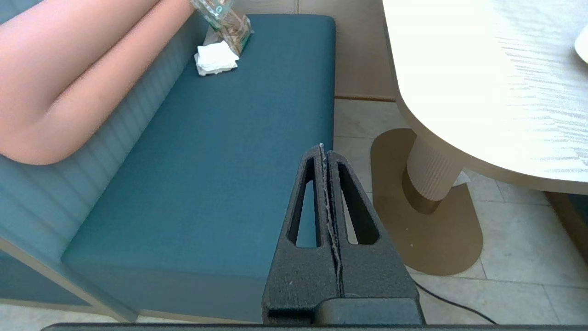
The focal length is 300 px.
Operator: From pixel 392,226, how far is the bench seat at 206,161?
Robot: 0.742 m
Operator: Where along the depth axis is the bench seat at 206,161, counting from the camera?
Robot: 0.761 m
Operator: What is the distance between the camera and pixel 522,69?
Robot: 0.471 m
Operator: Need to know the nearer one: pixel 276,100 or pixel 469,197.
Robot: pixel 276,100
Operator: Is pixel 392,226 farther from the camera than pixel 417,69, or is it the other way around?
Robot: pixel 392,226
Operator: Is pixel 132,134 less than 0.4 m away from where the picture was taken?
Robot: nope
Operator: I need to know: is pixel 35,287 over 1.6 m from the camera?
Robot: nope
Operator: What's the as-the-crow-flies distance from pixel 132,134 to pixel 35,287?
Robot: 0.446 m
